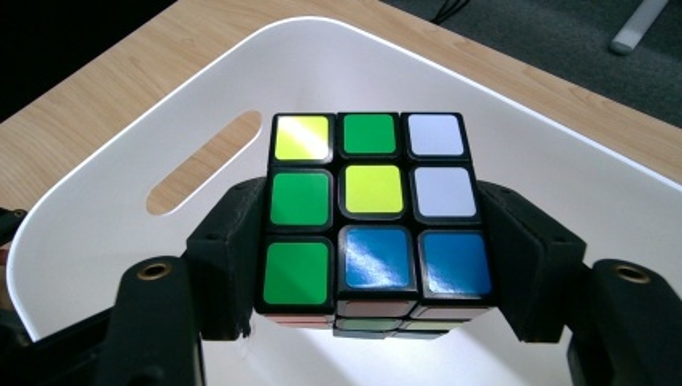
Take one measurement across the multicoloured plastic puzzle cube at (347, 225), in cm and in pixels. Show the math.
Real span ≈ 5.5 cm
Edge pixels: (264, 225), (483, 225)
Span in the image = 483 − 264 = 219 px
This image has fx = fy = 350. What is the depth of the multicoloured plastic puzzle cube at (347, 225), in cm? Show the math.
Distance from the camera = focal length × real span ÷ span in the image = 350 × 5.5 ÷ 219 = 8.8 cm
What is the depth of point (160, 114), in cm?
16.2
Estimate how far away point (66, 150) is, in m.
0.34
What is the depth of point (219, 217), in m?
0.07
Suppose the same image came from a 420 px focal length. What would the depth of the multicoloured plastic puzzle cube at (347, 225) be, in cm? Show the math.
Distance from the camera = focal length × real span ÷ span in the image = 420 × 5.5 ÷ 219 = 10.5 cm
